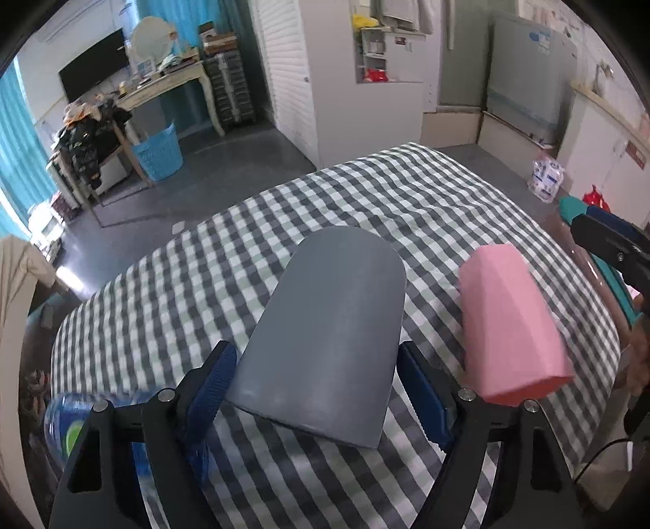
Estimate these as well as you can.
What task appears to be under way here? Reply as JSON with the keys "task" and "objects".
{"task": "gripper reaching toward cups on a table", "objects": ["grey cup", "pink cup"]}
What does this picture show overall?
A wide-angle view from a gripper shows a grey cup and a pink cup on a table with a black and white checked cloth, with a desk, a kitchen area and curtains in the room behind.
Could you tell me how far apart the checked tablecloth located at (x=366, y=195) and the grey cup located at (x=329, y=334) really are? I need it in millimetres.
179
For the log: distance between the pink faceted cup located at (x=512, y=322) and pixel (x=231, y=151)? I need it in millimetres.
1826
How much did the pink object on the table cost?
Can't tell from the photo.
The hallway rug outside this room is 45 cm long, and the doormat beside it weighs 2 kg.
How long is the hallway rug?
The hallway rug is 45 cm long.
